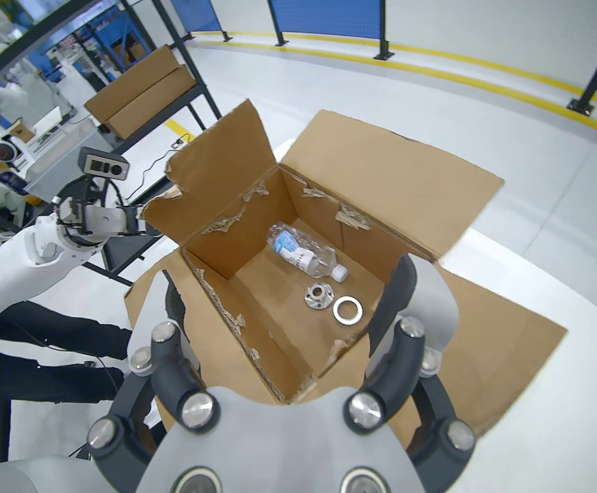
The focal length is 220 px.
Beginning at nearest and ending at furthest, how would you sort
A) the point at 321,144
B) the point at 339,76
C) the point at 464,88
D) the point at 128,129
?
the point at 321,144 → the point at 128,129 → the point at 464,88 → the point at 339,76

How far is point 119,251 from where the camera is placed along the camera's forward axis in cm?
91.9

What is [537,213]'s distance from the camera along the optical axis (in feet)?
3.100

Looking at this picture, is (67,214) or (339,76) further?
(339,76)

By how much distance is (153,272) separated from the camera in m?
0.362

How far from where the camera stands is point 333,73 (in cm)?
196.5

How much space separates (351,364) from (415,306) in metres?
0.198

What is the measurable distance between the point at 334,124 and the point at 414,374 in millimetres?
396

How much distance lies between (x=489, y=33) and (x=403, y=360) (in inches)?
89.05

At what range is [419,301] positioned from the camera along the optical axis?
80 millimetres

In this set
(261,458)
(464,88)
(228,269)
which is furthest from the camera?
(464,88)

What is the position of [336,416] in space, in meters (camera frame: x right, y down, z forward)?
(0.011, 0.044, 0.058)

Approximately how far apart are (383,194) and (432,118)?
5.076ft

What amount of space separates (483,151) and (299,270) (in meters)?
1.388

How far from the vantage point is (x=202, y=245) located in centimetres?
40.8

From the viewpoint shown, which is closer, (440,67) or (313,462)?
(313,462)

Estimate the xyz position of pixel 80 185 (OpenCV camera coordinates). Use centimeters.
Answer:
(-33.2, -9.7, 33.9)

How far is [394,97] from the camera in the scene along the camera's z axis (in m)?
1.598

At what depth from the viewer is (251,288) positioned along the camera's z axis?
48.4 centimetres

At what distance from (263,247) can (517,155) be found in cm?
149.4

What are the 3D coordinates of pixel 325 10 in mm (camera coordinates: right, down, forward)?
(299, -2152, 1890)

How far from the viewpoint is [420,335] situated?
0.074 meters
